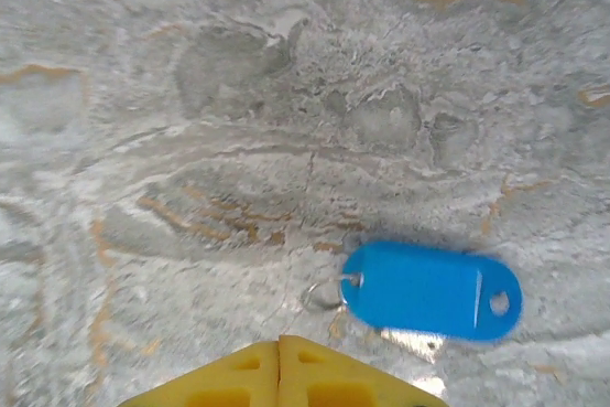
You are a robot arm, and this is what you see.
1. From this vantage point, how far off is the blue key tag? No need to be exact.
11 cm
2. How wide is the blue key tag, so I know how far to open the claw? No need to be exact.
2 cm
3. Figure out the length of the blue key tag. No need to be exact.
5 cm
